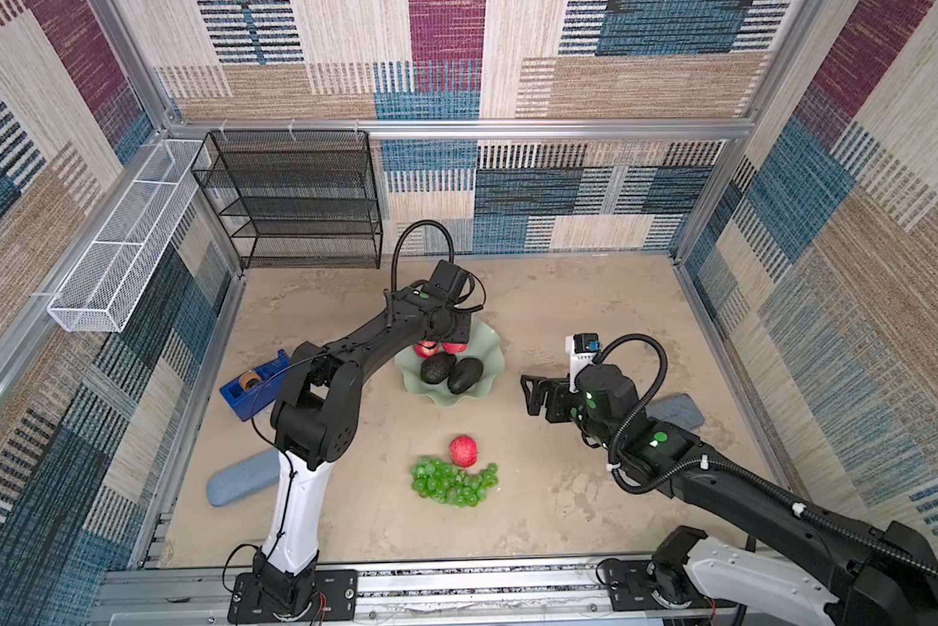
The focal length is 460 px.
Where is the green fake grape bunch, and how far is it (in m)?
(438, 478), 0.827 m
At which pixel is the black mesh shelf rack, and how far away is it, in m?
(288, 198), 1.132 m
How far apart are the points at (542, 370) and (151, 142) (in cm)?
92.8
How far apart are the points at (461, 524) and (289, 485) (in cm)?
35.9
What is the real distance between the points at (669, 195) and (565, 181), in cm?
26.5
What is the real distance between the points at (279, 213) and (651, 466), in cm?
98.7
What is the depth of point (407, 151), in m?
1.034
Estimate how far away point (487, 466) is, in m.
0.877
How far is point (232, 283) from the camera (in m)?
1.258
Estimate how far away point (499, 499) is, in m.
0.848
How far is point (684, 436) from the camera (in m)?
0.590
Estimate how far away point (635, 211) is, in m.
1.185
